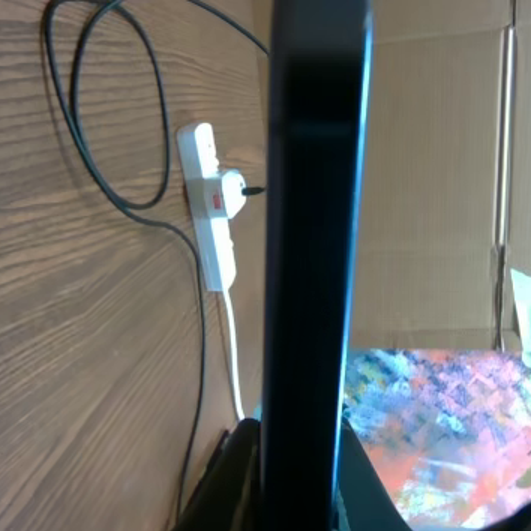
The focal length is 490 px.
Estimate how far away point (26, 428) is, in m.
0.311
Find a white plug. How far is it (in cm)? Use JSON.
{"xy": [216, 197], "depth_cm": 56.0}
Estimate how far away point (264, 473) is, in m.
0.064
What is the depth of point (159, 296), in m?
0.499
